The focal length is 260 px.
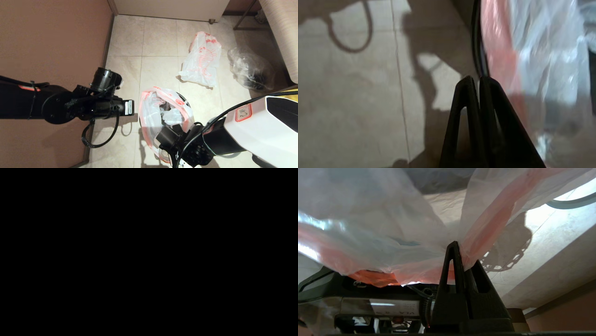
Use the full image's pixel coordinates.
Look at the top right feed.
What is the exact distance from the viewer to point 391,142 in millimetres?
581

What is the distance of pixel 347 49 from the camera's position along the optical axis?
1.533 feet

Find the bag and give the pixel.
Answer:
(550, 28)

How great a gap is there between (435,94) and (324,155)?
0.278 m

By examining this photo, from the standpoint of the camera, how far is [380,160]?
602 millimetres

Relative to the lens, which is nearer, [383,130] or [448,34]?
[448,34]

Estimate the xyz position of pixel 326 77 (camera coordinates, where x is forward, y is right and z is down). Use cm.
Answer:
(48.4, -21.9, -1.2)

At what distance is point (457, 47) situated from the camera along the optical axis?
50.0 centimetres

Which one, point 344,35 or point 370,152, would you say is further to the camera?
point 370,152

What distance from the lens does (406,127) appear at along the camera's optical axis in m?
0.569

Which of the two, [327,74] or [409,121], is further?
[409,121]

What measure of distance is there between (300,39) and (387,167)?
0.335 m

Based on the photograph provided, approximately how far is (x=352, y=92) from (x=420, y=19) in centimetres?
19.1

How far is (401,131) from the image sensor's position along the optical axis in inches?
22.48

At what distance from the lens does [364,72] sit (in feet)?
1.617

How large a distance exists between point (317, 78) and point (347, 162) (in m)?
0.212

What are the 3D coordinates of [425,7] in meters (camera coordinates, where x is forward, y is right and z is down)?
(0.455, -0.037, -0.129)

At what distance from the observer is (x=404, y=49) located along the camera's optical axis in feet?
1.591
